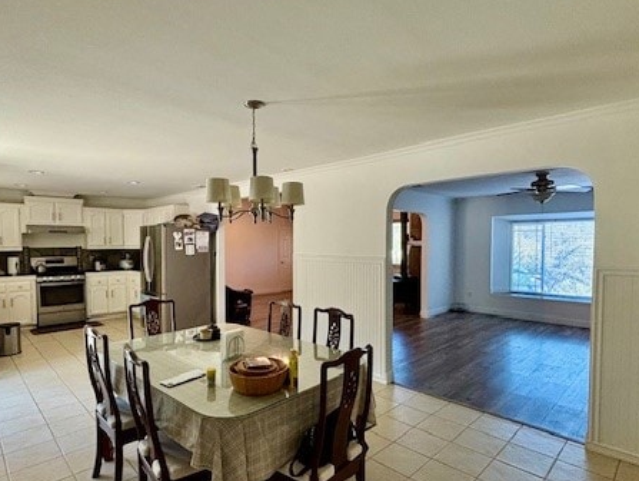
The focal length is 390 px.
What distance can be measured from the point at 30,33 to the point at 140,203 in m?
6.93

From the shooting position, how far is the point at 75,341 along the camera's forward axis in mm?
5597

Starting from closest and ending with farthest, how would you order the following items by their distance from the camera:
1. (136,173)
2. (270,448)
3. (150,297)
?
(270,448)
(136,173)
(150,297)

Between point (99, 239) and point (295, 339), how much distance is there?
5969 mm

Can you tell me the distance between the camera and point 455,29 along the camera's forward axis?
173 cm

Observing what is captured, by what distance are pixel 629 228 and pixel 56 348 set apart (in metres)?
6.49

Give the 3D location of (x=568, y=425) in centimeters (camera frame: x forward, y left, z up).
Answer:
(315, -200, -151)

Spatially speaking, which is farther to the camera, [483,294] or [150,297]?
[483,294]

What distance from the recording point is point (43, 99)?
2.40 m

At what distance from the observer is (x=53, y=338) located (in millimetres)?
5755

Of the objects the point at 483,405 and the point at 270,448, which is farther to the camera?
the point at 483,405

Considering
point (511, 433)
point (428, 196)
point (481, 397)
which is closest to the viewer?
point (511, 433)

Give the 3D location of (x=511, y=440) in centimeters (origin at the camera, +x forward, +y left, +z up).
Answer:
(293, -145, -152)

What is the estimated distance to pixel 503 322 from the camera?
279 inches

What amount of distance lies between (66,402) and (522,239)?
788cm

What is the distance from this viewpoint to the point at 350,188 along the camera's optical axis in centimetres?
442

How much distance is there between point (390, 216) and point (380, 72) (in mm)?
2188

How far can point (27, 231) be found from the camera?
21.1 ft

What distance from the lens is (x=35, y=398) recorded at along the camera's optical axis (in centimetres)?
357

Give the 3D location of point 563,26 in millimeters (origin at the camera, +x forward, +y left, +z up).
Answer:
(1735, -1029, 898)

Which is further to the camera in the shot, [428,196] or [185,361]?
[428,196]

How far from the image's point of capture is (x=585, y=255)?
23.2ft

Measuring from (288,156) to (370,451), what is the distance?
285 cm
